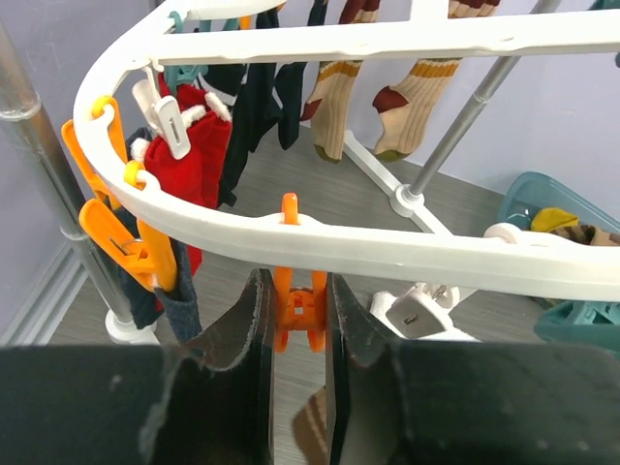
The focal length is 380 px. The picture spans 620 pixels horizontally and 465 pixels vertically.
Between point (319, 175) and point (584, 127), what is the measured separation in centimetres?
45.5

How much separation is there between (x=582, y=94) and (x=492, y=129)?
13.6 centimetres

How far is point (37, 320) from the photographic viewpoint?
0.479 meters

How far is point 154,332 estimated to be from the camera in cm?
49.4

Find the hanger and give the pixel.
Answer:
[387, 245]

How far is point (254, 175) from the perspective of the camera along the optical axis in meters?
0.663

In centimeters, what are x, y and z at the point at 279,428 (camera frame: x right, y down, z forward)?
(-3.9, 24.2, 47.1)

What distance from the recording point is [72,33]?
1.394ft

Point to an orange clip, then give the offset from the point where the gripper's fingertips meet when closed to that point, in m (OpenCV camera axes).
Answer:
[297,325], offset (-0.001, 0.013, -0.018)

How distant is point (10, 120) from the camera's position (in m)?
0.177

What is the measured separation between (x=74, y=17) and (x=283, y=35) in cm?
37.5

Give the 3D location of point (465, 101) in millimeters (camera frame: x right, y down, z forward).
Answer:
(261, -225, 638)

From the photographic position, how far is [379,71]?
24.54 inches

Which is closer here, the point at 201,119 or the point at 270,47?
the point at 270,47

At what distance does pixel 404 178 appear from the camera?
742 millimetres

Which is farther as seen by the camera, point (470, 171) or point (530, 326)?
point (470, 171)

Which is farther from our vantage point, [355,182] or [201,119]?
[355,182]

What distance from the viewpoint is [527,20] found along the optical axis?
0.509ft

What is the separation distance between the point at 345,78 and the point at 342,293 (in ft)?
1.406
